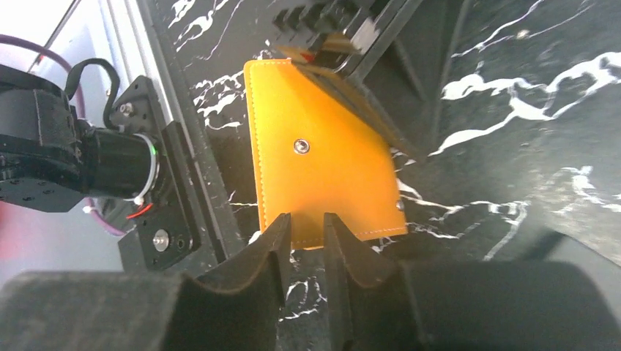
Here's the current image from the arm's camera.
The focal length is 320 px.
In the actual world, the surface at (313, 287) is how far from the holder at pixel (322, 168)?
That's roughly 9.0 centimeters.

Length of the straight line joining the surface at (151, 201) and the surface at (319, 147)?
I get 20.2 centimeters.

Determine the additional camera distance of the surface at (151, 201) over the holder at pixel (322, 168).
I'd say 12.6 centimeters.

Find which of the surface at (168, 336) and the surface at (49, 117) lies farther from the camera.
The surface at (49, 117) is the more distant one.

